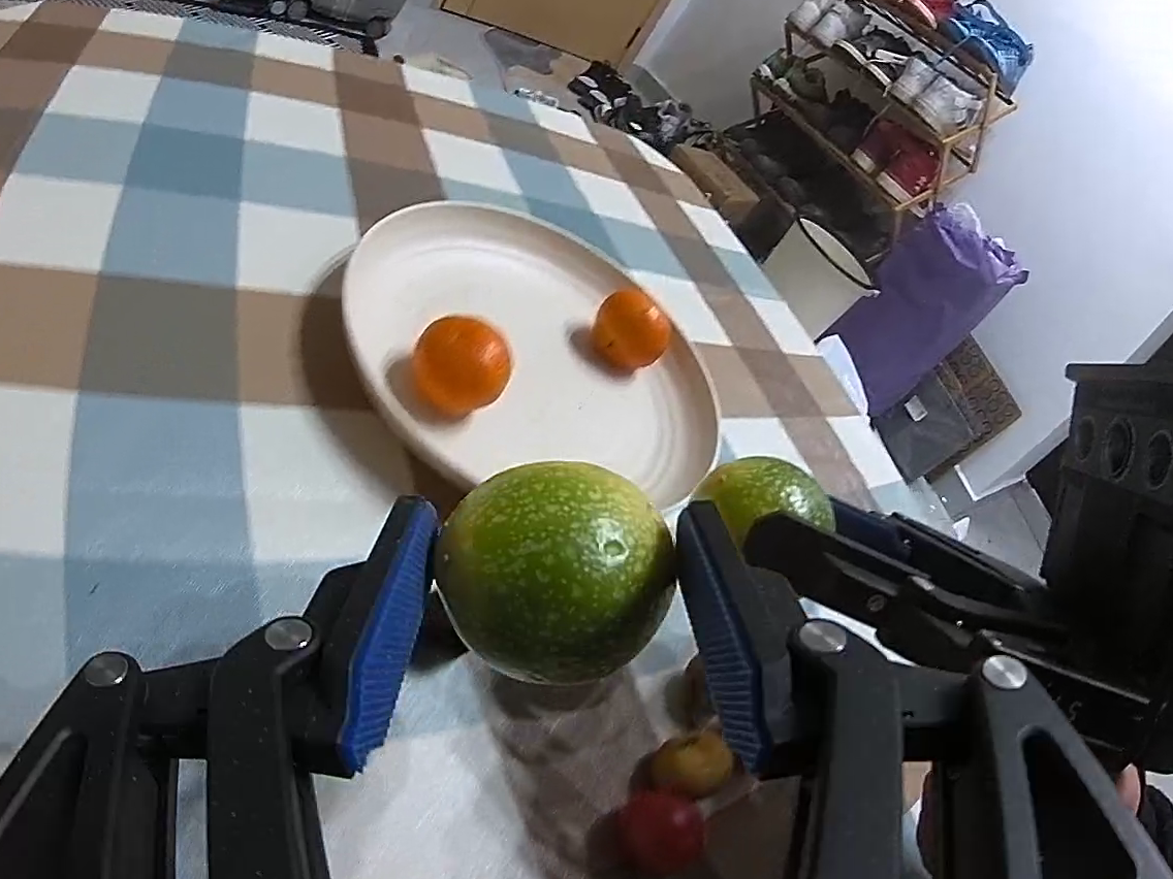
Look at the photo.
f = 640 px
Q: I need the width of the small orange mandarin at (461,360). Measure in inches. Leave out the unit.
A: 1.6
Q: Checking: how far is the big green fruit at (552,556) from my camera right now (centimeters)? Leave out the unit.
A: 10.5
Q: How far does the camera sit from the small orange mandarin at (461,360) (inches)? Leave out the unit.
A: 9.6
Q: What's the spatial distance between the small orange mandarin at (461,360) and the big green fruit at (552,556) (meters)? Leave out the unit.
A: 0.147
